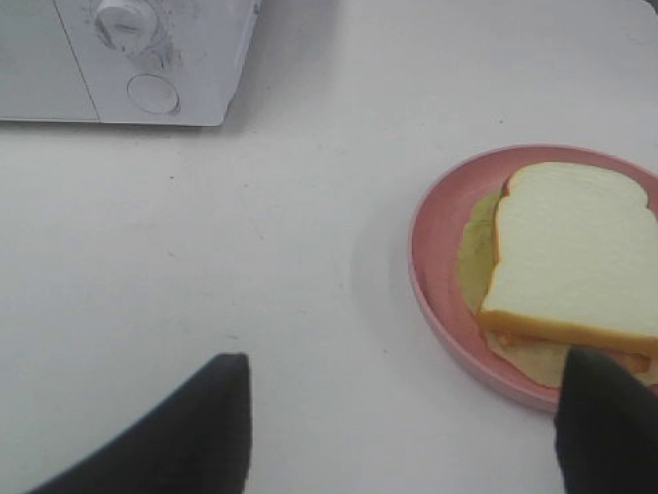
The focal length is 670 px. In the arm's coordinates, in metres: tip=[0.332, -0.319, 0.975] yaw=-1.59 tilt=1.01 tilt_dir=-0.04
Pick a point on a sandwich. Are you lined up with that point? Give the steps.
Sandwich: at (579, 253)
Going straight down, the gripper lands: below the picture
Gap right in the picture ≈ 0.116 m
Gap up in the picture ≈ 0.178 m
Picture right, in the arm's axes = (cos(yaw), sin(yaw)) = (cos(-1.59), sin(-1.59)) = (-0.019, -1.000)
Picture up, in the arm's axes = (-sin(yaw), cos(yaw)) = (1.000, -0.019)
Move = gap right × picture right + gap up × picture up = 0.116 × (-0.019, -1.000) + 0.178 × (1.000, -0.019) = (0.176, -0.119) m
Target = tip + move = (0.332, -0.319) + (0.176, -0.119) = (0.508, -0.438) m
Length of the move = √(0.176² + (-0.119)²) = 0.212 m
Lined up (within 0.02 m)? 0.212 ≥ 0.02, so no
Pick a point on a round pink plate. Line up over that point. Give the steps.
Round pink plate: at (432, 281)
Going straight down, the gripper lands: below the picture
Gap right in the picture ≈ 0.033 m
Gap up in the picture ≈ 0.182 m
Picture right, in the arm's axes = (cos(yaw), sin(yaw)) = (cos(-1.59), sin(-1.59)) = (-0.019, -1.000)
Picture up, in the arm's axes = (-sin(yaw), cos(yaw)) = (1.000, -0.019)
Move = gap right × picture right + gap up × picture up = 0.033 × (-0.019, -1.000) + 0.182 × (1.000, -0.019) = (0.181, -0.036) m
Target = tip + move = (0.332, -0.319) + (0.181, -0.036) = (0.513, -0.355) m
Length of the move = √(0.181² + (-0.036)²) = 0.185 m
Lined up already (within 0.02 m)? 0.185 ≥ 0.02, so no
